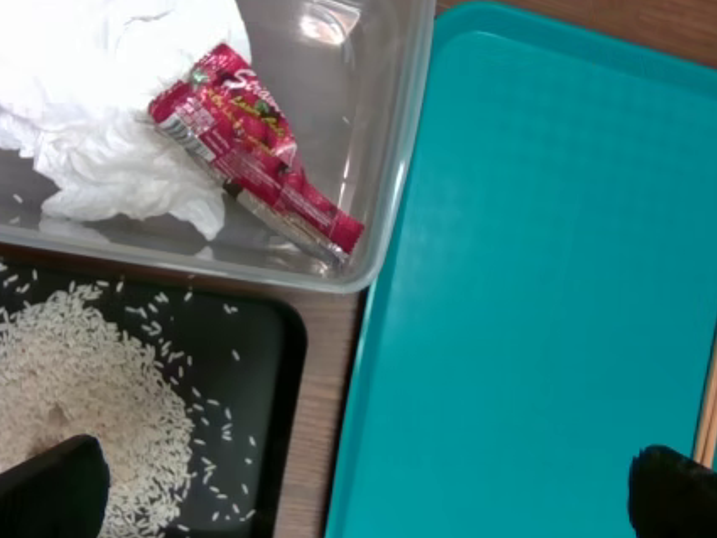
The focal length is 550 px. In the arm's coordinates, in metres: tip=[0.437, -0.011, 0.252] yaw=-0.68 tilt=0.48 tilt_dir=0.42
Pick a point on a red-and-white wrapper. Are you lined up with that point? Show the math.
Red-and-white wrapper: at (218, 112)
Where the gripper would land: (276, 312)
Error right in the image ≈ -0.034 m
Error up in the image ≈ 0.113 m
Image right, in the arm's axes = (cos(yaw), sin(yaw)) = (cos(-0.68), sin(-0.68)) = (0.778, -0.629)
Image up, in the arm's axes = (-sin(yaw), cos(yaw)) = (0.629, 0.778)
Move = error right × image right + error up × image up = -0.034 × (0.778, -0.629) + 0.113 × (0.629, 0.778) = (0.045, 0.109) m
Target = tip + move = (0.437, -0.011) + (0.045, 0.109) = (0.482, 0.098) m
Distance to move = √(0.045² + 0.109²) = 0.118 m
Lined up (within 0.02 m)? 0.118 ≥ 0.02, so no
